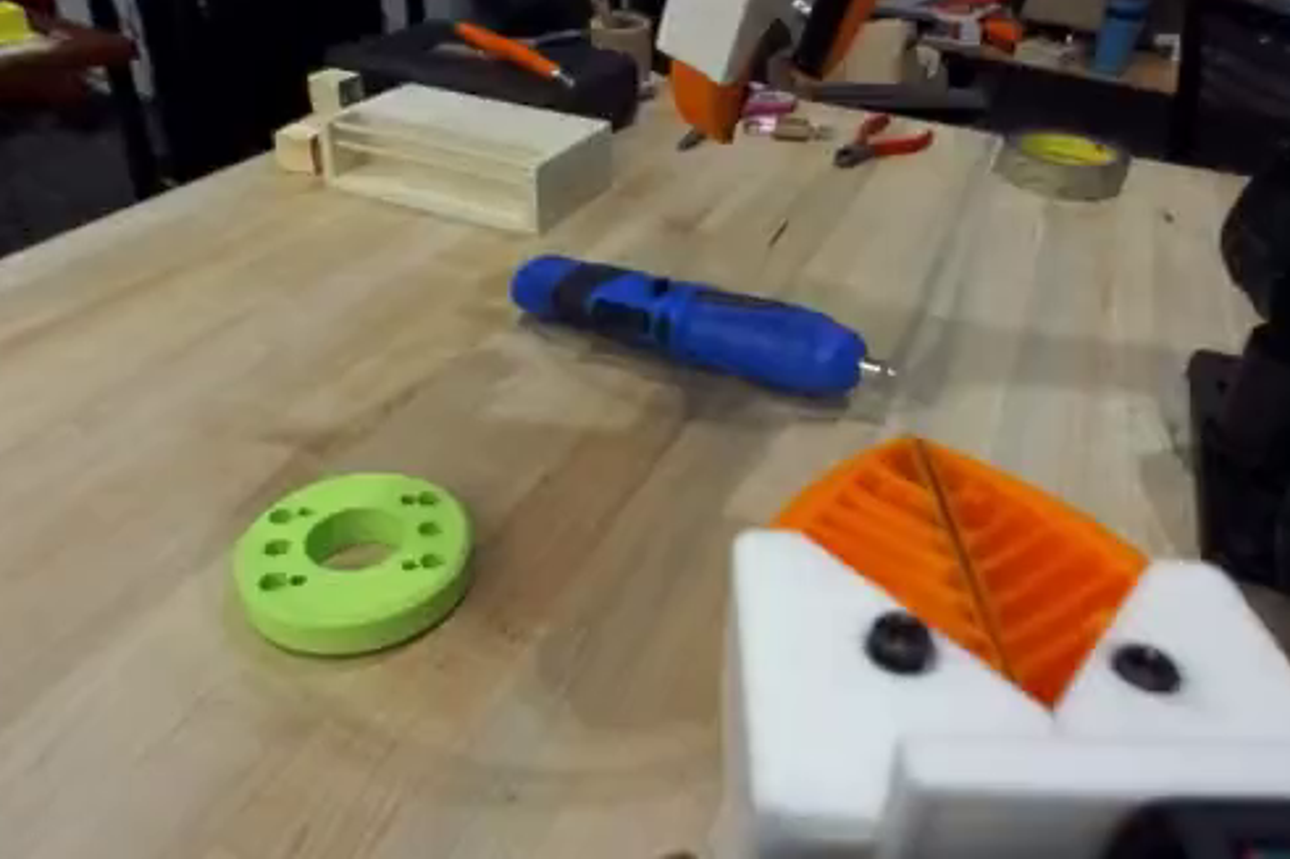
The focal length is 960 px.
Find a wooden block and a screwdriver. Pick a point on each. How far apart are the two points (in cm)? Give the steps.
Wooden block: at (500, 164), depth ~ 66.5 cm
Screwdriver: at (768, 342), depth ~ 49.5 cm
Offset in the image plane ~ 21.8 cm
Depth offset = 66.5 - 49.5 = 17.0 cm
Distance = sqrt(offset in the image plane**2 + depth offset**2) = sqrt(21.8**2 + 17.0**2) = 27.6 cm
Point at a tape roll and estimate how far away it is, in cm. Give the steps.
Pixel: (1054, 164)
Edges: (1003, 150), (1122, 180)
Size in pixels = sqrt((1122 - 1003)**2 + (180 - 150)**2) = 123 px
Actual size ~ 10.0 cm
Distance = focal length * actual size / size in pixels = 960 * 10.0 / 123 = 78.0 cm
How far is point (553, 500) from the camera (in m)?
0.43
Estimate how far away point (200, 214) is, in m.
0.67
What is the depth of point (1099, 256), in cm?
69.7
